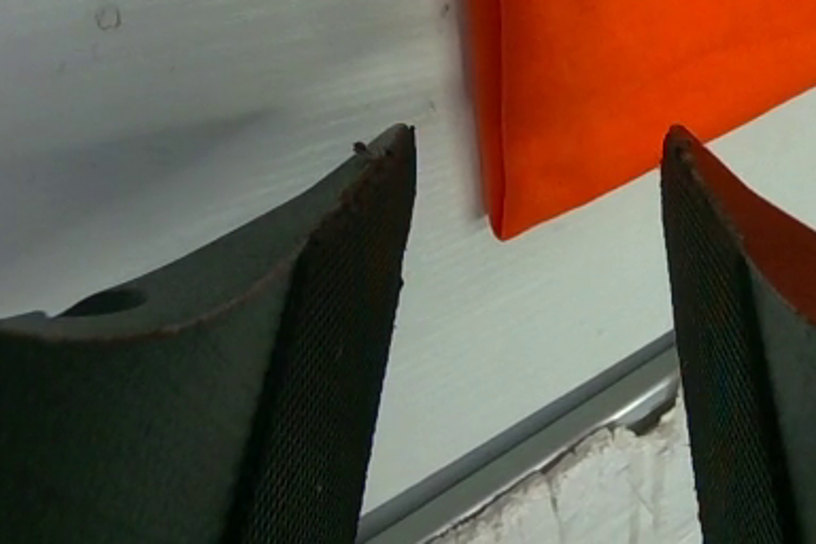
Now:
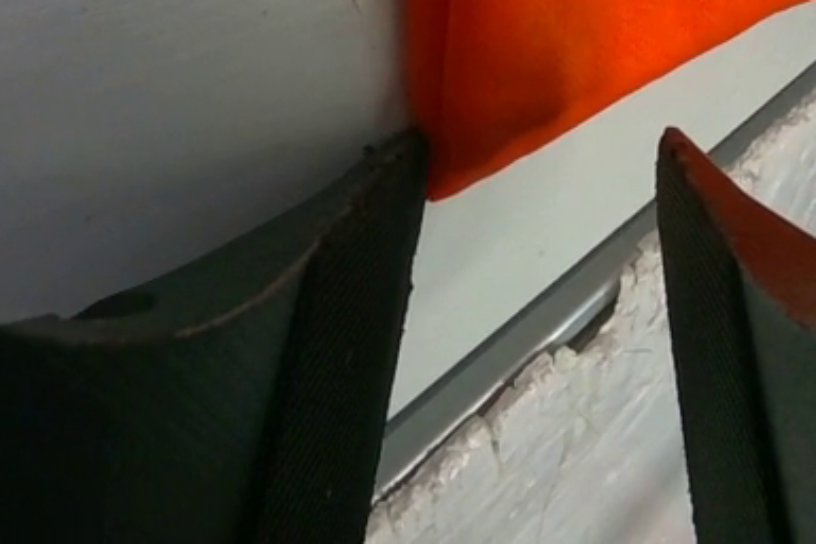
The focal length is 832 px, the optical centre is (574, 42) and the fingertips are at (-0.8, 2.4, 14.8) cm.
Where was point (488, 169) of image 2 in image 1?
[539, 218]
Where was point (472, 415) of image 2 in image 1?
[536, 471]
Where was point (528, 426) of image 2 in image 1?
[588, 493]
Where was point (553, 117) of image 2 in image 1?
[596, 177]
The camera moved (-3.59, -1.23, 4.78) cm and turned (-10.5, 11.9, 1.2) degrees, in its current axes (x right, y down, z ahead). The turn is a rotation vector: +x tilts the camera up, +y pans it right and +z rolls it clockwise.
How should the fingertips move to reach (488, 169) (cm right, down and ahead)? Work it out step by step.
Same point in image 1: (539, 218)
Lens distortion: small
Without the rotation = (539, 218) rotated by (10.5, -11.9, -1.2) degrees = (366, 68)
Parallax in x = 366 − 488 = -122 px
Pixels from centre = 366 − 574 = -208 px
Depth = (focal length × move right − pixels from centre × move ahead) ÷ parallax = (832 × (-3.59) − (-208) × 4.78) ÷ (-122) = (-2986.88 − (-994.24)) ÷ (-122) = -1992.64 ÷ (-122) = 16.3 cm
Right of the camera = (x − centre x) × depth ÷ focal length = (488 − 574) × 16.3 ÷ 832 = -1.7 cm
Down from the camera = (y − centre y) × depth ÷ focal length = (169 − 42) × 16.3 ÷ 832 = 2.5 cm
Offset = (right, down, depth) − fingertips = (-1.7, 2.5, 16.3) − (-0.8, 2.4, 14.8) = (-0.9, 0.1, 1.5) cm
If I closed now, would that point be between the fingertips? maybe
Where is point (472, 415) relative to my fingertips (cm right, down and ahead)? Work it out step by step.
Same point in image 1: (536, 471)
Lens distortion: small
Without the rotation = (536, 471) rotated by (10.5, -11.9, -1.2) degrees = (375, 304)
Parallax in y = 304 − 415 = -111 px
Pixels from centre = 304 − 42 = 262 px
Depth = (focal length × move down − pixels from centre × move ahead) ÷ parallax = (832 × (-1.23) − 262 × 4.78) ÷ (-111) = (-1023.36 − 1252.36) ÷ (-111) = -2275.72 ÷ (-111) = 20.5 cm
Right of the camera = (x − centre x) × depth ÷ focal length = (472 − 574) × 20.5 ÷ 832 = -2.5 cm
Down from the camera = (y − centre y) × depth ÷ focal length = (415 − 42) × 20.5 ÷ 832 = 9.2 cm
Offset = (right, down, depth) − fingertips = (-2.5, 9.2, 20.5) − (-0.8, 2.4, 14.8) = (-1.7, 6.8, 5.7) cm
If I closed now, would that point be between the fingertips? no
